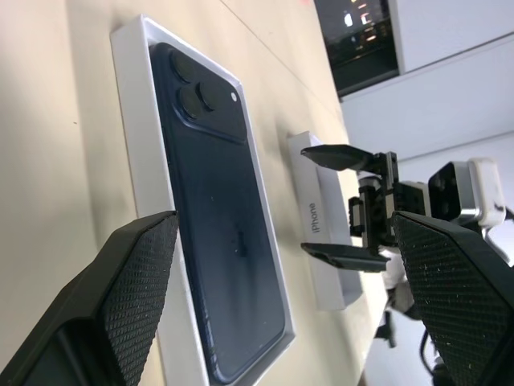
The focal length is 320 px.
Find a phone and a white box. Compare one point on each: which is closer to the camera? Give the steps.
Phone: at (223, 232), depth ≈ 16.3 cm
White box: at (150, 168), depth ≈ 13.9 cm
Comparison: 13.9 < 16.3
Closer: white box
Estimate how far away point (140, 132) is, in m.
0.14
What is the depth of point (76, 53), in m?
0.14
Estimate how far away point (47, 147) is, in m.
0.11
